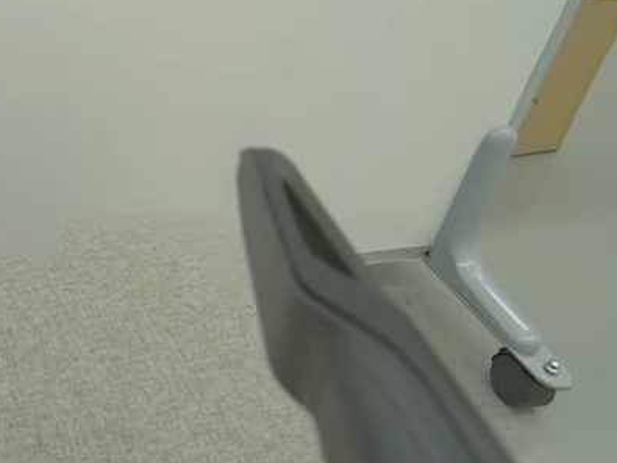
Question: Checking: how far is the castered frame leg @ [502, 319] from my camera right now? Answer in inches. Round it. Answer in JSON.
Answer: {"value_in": 41}

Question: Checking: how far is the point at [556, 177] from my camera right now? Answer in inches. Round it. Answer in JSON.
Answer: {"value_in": 61}

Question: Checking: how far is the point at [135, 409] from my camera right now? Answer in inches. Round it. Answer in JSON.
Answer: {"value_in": 12}

